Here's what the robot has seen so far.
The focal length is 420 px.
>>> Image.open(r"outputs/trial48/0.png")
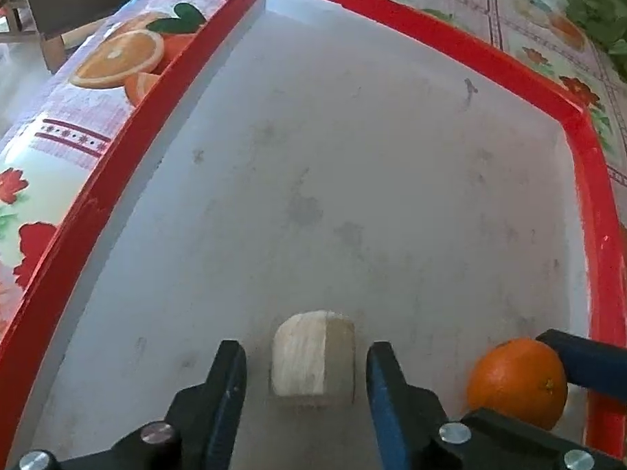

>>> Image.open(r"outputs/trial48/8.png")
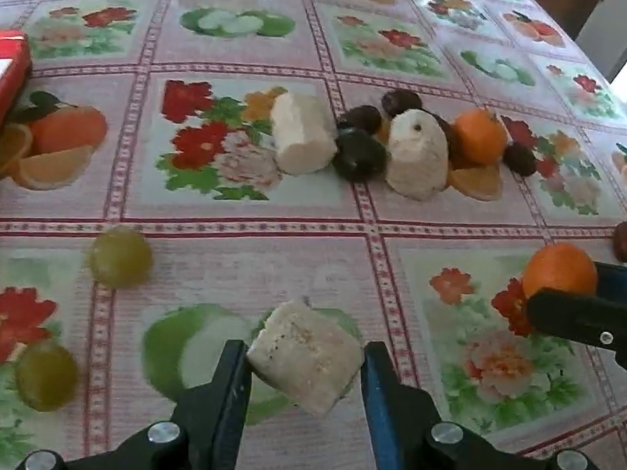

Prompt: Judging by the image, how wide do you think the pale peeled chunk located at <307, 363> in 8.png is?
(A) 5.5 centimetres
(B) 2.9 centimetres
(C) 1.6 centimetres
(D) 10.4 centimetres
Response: B

